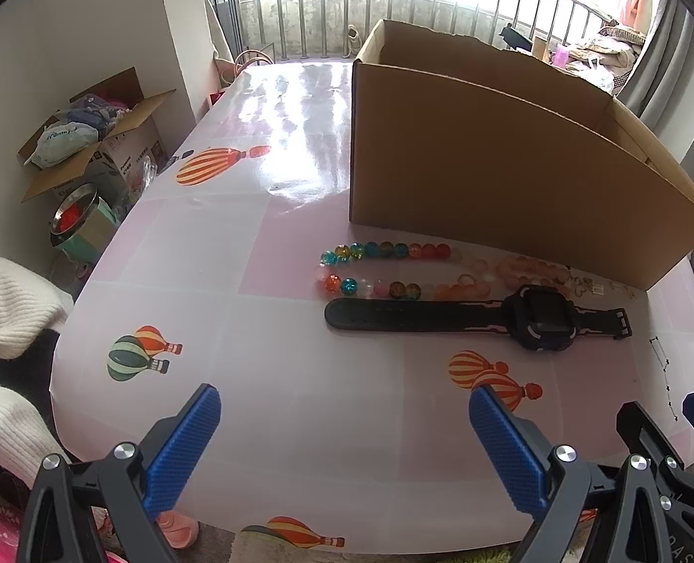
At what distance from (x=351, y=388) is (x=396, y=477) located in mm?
57

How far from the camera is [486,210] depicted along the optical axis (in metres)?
0.184

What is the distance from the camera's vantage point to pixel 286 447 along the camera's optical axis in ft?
0.468

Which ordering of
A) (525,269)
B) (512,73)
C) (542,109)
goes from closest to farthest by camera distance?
(542,109)
(525,269)
(512,73)

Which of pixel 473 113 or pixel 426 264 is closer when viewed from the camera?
pixel 473 113

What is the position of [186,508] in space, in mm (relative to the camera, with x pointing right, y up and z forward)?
(-90, -125, 117)

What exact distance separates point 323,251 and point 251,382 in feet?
0.334

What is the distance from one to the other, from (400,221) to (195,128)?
0.304 metres

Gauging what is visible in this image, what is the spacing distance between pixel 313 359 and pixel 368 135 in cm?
13.4

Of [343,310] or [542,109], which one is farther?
[343,310]

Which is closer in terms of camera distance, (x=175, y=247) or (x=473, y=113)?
(x=473, y=113)

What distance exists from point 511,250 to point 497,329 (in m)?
0.070

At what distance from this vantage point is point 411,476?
13.5 centimetres

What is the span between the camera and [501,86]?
27.3cm

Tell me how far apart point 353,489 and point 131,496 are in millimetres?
120

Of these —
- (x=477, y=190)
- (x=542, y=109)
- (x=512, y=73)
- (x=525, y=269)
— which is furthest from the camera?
(x=512, y=73)

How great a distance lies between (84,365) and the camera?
15.6cm

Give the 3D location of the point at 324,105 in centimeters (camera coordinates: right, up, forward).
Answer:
(-2.8, 22.8, 34.6)

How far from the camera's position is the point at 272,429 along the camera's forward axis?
0.485 ft

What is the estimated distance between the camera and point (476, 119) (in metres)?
0.133

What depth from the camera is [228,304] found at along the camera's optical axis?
0.619 ft

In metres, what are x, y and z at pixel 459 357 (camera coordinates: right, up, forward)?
(0.069, -0.046, 0.174)

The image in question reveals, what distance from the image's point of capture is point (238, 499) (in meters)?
0.124
